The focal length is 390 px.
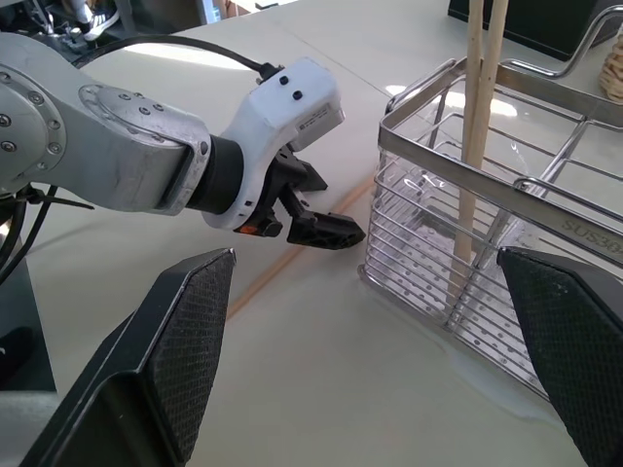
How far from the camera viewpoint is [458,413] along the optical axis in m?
0.218

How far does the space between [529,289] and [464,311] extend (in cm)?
15.7

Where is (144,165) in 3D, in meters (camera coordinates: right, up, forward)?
(-0.079, 0.033, 0.186)

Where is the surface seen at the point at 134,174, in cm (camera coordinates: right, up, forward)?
(-8.4, 2.9, 18.7)

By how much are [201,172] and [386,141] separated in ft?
0.330

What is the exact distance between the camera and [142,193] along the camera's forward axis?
0.197 m

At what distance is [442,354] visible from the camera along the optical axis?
0.788 ft

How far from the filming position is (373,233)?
22.7cm

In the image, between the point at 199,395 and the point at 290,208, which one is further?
the point at 290,208

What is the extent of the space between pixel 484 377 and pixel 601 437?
182mm

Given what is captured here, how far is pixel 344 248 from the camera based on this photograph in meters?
0.295

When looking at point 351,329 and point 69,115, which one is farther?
point 351,329

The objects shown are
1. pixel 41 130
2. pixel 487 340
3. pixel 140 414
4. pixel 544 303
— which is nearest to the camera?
pixel 140 414

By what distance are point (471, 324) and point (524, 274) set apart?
0.167m

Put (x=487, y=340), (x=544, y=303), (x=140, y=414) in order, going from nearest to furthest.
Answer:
(x=140, y=414) < (x=544, y=303) < (x=487, y=340)

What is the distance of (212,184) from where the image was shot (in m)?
0.220

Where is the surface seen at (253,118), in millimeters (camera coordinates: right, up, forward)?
(-31, 65, 218)

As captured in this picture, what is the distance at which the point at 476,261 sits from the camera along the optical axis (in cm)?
17.6

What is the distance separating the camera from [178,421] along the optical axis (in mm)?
66

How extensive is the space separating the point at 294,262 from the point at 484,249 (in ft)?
0.487

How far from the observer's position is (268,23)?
56.8 cm

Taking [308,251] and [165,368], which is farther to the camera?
[308,251]
